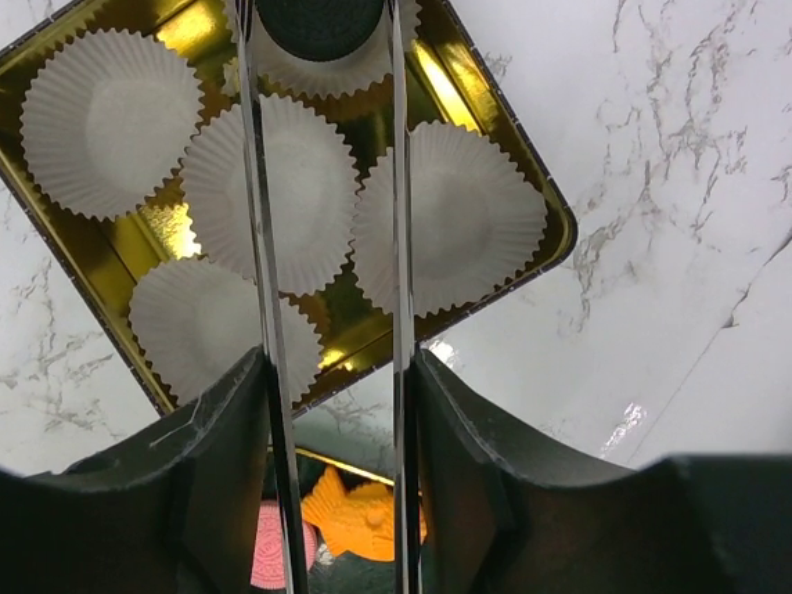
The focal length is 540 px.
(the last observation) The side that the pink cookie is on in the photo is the left.
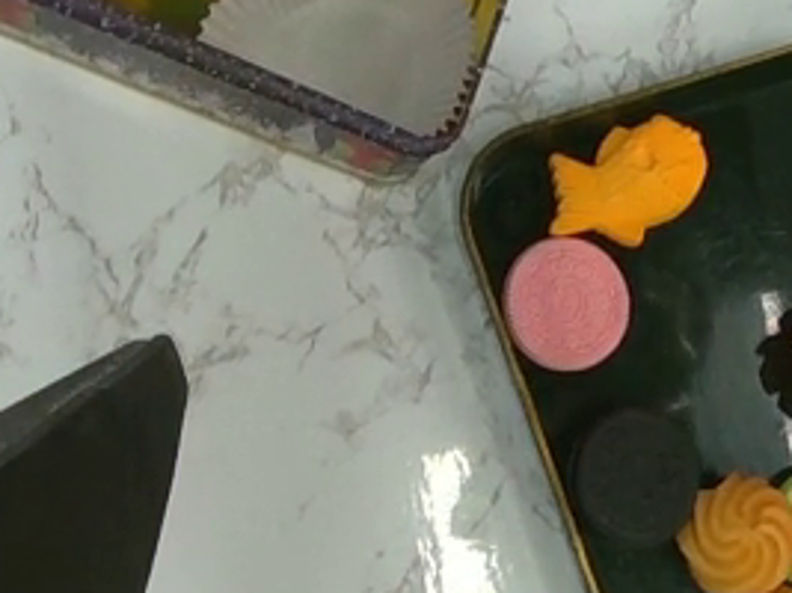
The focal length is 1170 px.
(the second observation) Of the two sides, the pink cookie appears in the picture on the right.
